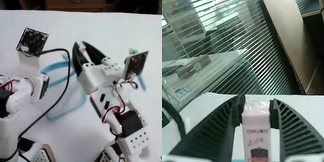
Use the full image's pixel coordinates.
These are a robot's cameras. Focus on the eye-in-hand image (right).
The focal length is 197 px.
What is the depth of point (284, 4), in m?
1.43
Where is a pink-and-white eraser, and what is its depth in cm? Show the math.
Location: (255, 143)
Edge pixels: (243, 140), (270, 139)
Size in the image = √((270 - 243)² + (140 - 139)²) = 27 px
True size ≈ 1.8 cm
Depth = focal length × true size / size in the image = 197 × 1.8 / 27 = 13.1 cm
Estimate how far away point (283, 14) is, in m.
1.40
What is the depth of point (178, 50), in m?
0.84
